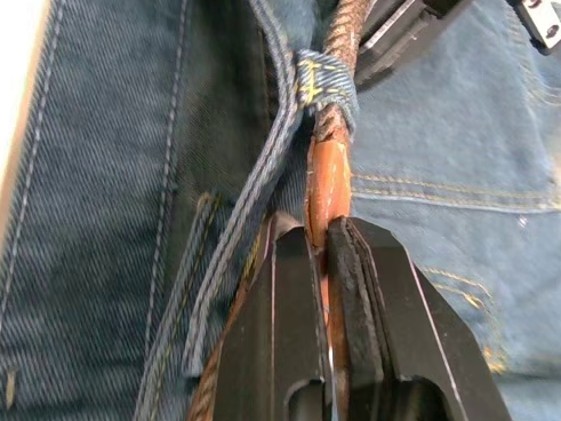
The spot at (130, 255) from the spot at (544, 214), distance? I need it in metres. No need to be exact.
0.22

How much farther away does the spot at (192, 49) sit than the spot at (79, 263)? I need it in metres. No need to be exact.
0.03

depth from camera for the spot at (5, 62)
I need it in metres. No need to be exact.
0.13

